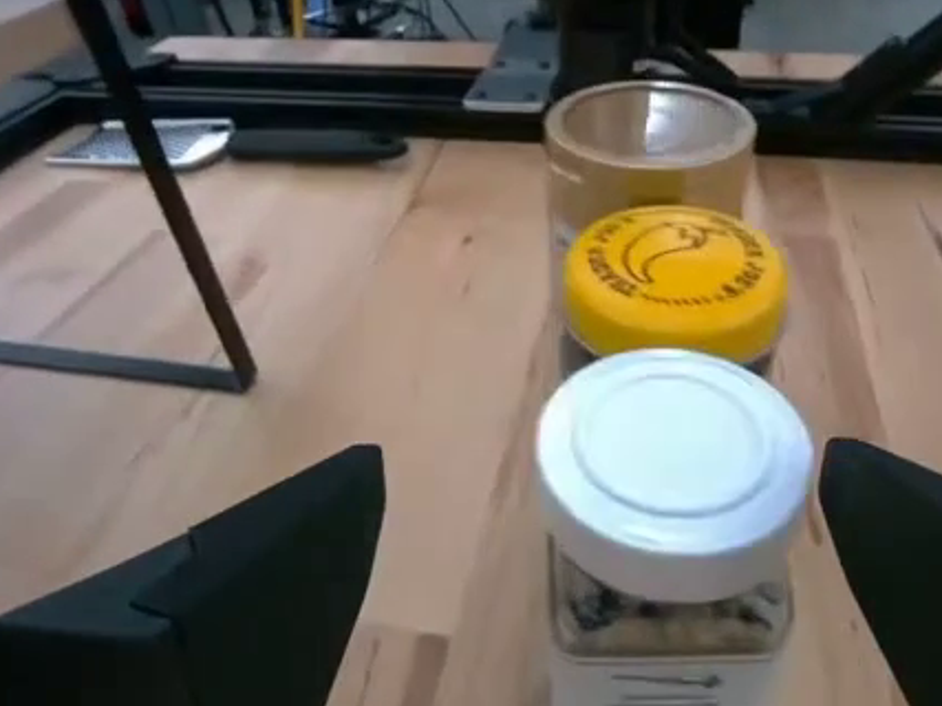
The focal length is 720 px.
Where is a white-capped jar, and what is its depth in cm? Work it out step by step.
Location: (676, 455)
Edge pixels: (552, 546), (786, 546)
Apparent size = 786 - 552 = 234 px
True size ≈ 3.7 cm
Depth = focal length * true size / apparent size = 720 * 3.7 / 234 = 11.4 cm
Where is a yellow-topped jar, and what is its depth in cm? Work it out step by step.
Location: (676, 274)
Edge pixels: (562, 290), (785, 288)
Apparent size = sqrt((785 - 562)^2 + (290 - 288)^2) = 223 px
True size ≈ 4.7 cm
Depth = focal length * true size / apparent size = 720 * 4.7 / 223 = 15.2 cm
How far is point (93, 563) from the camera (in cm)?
23.2
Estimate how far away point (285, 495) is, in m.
0.09
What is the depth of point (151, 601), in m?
0.06
